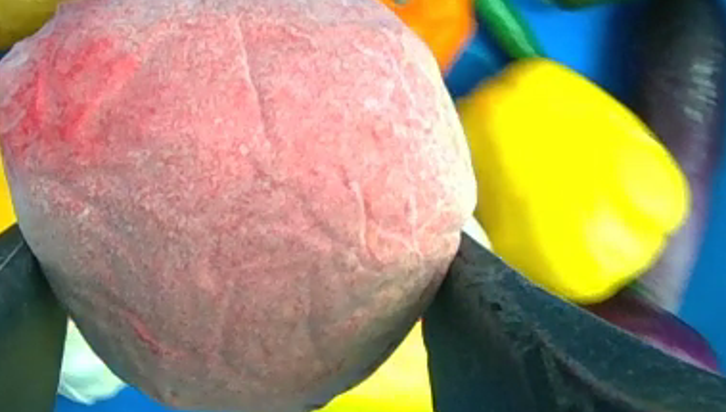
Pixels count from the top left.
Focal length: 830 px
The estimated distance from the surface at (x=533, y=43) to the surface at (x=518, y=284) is 26 centimetres.
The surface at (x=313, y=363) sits 11 centimetres from the camera.
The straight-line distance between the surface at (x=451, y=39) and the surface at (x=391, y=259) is 20 centimetres.
